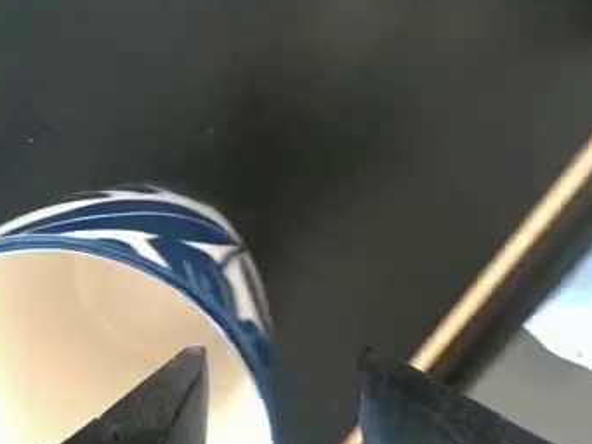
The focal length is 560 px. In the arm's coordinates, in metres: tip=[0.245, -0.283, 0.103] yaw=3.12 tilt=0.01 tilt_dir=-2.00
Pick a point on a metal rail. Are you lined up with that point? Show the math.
Metal rail: pixel (575, 182)
Spot straight below the gripper: (258, 226)
Offset right in the picture ≈ 0.114 m
Offset up in the picture ≈ 0.018 m
Picture right, in the arm's axes = (cos(yaw), sin(yaw)) = (cos(3.12), sin(3.12)) = (-1.000, 0.022)
Picture up, in the arm's axes = (-sin(yaw), cos(yaw)) = (-0.022, -1.000)
Move = offset right × picture right + offset up × picture up = 0.114 × (-1.000, 0.022) + 0.018 × (-0.022, -1.000) = (-0.114, -0.015) m
New position = tip + move = (0.245, -0.283) + (-0.114, -0.015) = (0.131, -0.298) m
Distance to move = √((-0.114)² + (-0.015)²) = 0.115 m
Lined up (within 0.02 m)? 0.115 ≥ 0.02, so no
